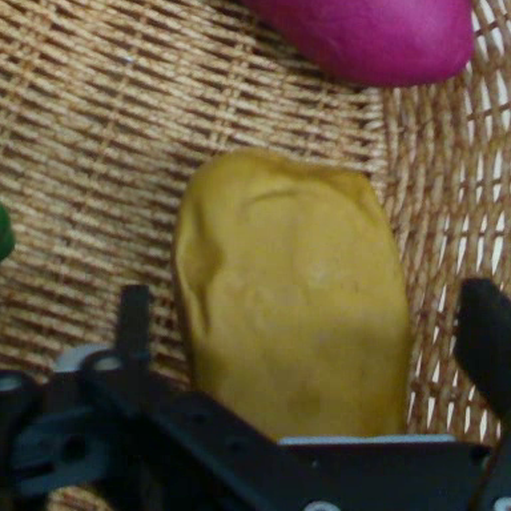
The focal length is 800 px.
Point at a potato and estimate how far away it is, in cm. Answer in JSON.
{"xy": [286, 268], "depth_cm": 18.0}
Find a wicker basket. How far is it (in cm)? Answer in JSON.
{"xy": [88, 68], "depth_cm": 24.2}
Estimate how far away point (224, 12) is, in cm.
25.2
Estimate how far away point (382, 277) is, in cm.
18.4
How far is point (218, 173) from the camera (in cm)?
19.0
